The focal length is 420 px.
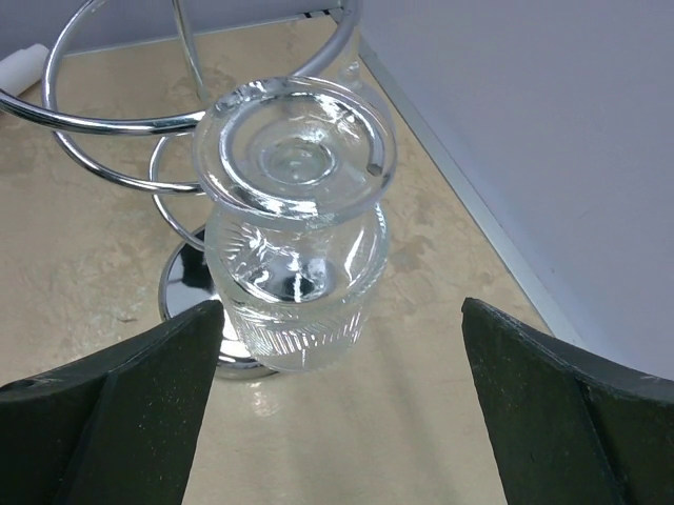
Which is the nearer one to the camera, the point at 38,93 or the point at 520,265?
the point at 520,265

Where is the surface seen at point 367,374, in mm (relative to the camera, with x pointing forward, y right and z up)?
(320, 17, -89)

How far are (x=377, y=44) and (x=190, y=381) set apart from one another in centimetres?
55.5

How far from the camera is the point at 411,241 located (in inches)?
15.26

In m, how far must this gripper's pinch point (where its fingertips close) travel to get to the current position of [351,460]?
0.185

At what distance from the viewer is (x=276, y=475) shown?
0.919 ft

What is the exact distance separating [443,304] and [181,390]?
0.275m

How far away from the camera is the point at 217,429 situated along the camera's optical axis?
11.52 inches

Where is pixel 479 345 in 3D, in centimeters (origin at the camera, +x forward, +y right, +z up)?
(12.9, 4.2, -2.7)

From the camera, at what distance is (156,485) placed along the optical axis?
0.328 feet

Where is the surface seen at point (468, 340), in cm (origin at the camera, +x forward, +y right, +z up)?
(14.1, 4.2, -2.8)

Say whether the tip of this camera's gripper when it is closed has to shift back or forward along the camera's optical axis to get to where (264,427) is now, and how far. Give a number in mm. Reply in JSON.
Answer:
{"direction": "forward", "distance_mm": 146}

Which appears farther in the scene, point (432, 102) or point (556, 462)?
point (432, 102)

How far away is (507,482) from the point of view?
10.7 cm

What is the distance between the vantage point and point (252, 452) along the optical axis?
0.286 m

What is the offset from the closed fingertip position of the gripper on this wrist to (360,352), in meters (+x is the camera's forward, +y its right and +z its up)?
(0.179, 0.014, -0.057)

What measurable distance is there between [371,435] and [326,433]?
0.032 meters

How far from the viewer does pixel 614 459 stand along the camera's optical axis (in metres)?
0.062

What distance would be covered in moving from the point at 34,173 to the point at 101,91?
13.0 centimetres

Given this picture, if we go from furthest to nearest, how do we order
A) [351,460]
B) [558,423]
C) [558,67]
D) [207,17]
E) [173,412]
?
[207,17]
[558,67]
[351,460]
[173,412]
[558,423]

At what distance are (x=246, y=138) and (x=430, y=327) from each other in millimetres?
262

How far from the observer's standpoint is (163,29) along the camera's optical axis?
0.562 metres

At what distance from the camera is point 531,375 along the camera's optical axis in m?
0.090

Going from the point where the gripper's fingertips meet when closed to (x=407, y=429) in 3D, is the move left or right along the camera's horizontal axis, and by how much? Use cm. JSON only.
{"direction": "right", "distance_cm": 4.6}

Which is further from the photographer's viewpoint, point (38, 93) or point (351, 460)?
point (38, 93)

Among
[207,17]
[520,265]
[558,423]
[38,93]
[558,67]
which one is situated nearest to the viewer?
[558,423]

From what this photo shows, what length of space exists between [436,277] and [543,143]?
146mm
